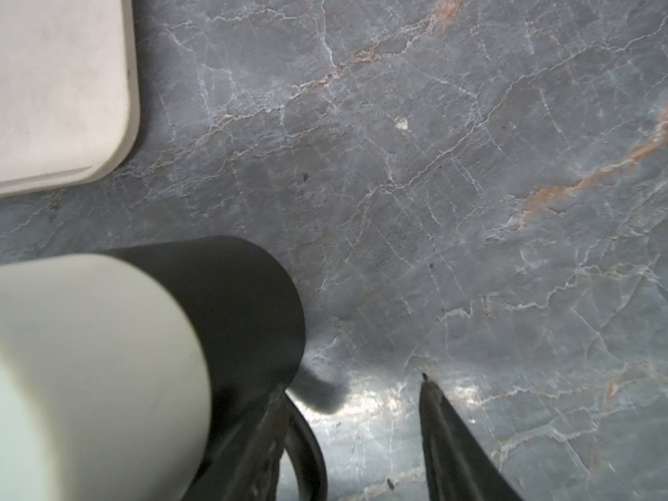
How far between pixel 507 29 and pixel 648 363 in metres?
0.16

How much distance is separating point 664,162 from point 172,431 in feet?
0.69

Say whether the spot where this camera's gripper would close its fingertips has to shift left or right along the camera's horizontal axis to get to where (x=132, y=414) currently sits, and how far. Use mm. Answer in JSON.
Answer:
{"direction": "left", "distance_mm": 47}

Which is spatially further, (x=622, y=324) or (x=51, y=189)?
(x=51, y=189)

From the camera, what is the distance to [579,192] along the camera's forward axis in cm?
12.5

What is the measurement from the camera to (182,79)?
155 mm

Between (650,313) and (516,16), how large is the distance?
0.474 feet

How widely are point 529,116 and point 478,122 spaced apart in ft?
0.08

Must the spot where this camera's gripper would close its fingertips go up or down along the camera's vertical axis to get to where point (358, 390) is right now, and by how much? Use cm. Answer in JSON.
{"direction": "down", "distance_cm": 1.8}

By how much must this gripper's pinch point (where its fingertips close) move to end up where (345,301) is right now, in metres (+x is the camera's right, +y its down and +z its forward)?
(0.001, -0.024, 0.047)

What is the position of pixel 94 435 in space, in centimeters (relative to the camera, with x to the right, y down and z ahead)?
(-4.4, 3.2, 5.7)

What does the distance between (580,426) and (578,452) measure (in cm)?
1.1

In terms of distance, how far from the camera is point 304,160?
14.5 centimetres

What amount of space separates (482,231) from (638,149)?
7.8 centimetres

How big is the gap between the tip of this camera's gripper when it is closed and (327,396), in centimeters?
5.4

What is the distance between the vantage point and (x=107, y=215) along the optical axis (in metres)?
0.16

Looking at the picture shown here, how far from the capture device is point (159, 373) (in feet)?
0.23

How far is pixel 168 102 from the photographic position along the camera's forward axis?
0.16 meters

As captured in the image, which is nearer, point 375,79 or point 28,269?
point 28,269

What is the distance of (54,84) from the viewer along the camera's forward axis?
0.16 m

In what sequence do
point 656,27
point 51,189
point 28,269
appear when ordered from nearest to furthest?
1. point 28,269
2. point 656,27
3. point 51,189

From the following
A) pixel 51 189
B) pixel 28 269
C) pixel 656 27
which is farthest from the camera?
pixel 51 189

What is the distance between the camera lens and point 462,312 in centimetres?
13.4

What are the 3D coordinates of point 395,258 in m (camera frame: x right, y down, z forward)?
(0.031, 0.004, 0.139)

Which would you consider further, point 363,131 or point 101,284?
point 363,131

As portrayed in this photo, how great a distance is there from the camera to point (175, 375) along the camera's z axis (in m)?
0.07

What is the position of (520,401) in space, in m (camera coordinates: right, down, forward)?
(0.088, 0.067, 0.130)
